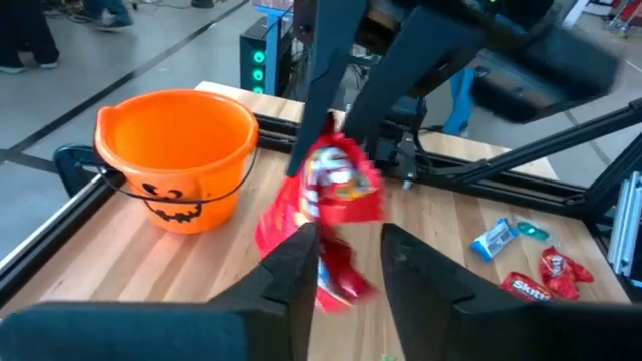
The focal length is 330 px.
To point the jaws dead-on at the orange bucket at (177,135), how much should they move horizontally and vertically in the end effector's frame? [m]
left: 0.210 m, down: 0.034 m
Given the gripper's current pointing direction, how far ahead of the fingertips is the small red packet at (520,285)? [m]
about 0.255 m
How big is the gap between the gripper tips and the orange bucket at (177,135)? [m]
about 0.400 m
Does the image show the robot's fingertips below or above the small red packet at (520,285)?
above
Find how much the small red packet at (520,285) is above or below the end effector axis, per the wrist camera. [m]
down: 0.214 m
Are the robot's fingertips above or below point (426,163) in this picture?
below
